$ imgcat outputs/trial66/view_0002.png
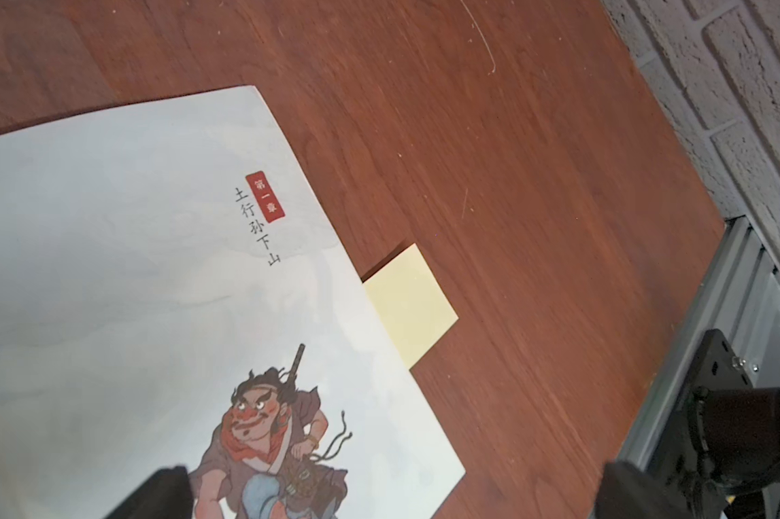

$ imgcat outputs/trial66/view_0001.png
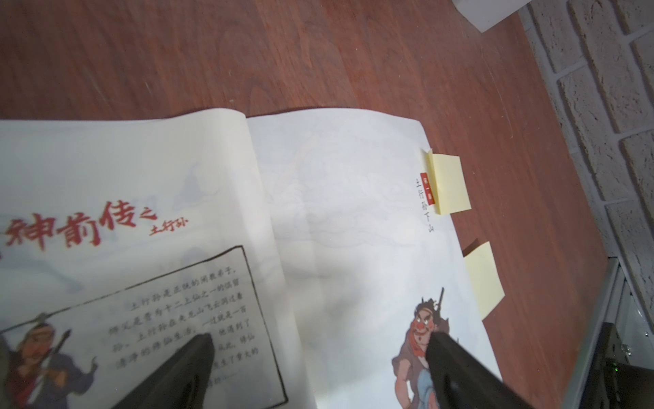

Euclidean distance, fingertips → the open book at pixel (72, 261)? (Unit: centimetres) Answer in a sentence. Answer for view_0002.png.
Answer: It measures 15.6 centimetres.
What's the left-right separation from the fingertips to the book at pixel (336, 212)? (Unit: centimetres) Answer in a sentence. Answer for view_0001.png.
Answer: My estimate is 0.8 centimetres to the right.
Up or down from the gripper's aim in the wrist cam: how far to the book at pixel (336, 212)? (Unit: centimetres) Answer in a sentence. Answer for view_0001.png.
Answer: It's 2.3 centimetres up.
